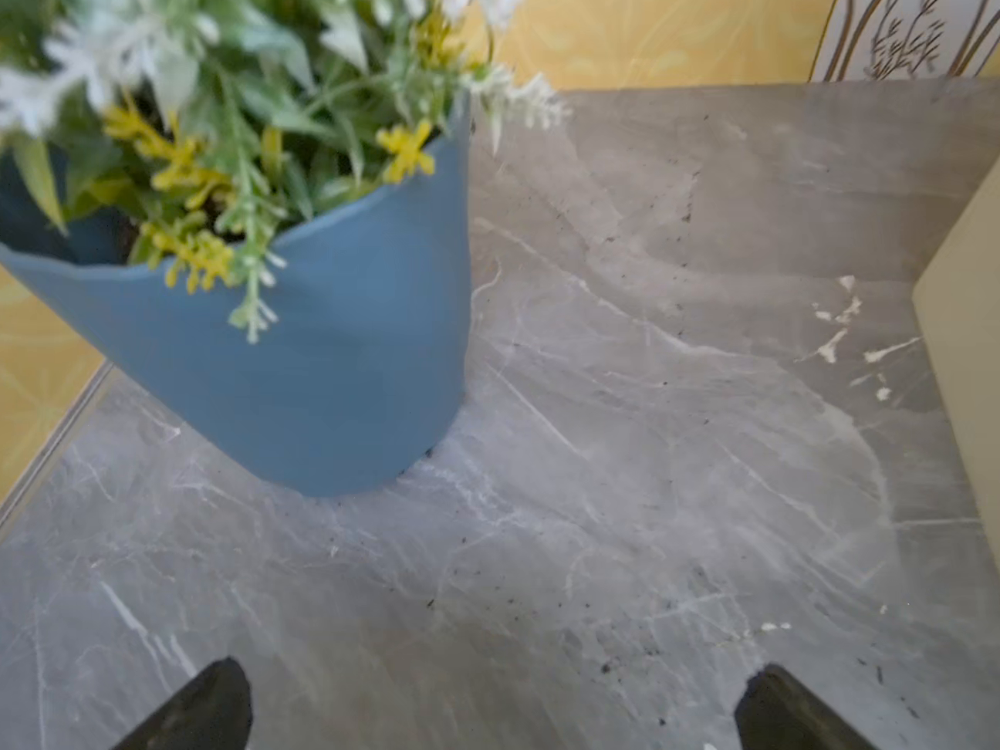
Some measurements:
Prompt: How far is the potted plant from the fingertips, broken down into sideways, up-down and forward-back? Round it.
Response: Left: 2 in, then up: 2 in, then forward: 2 in

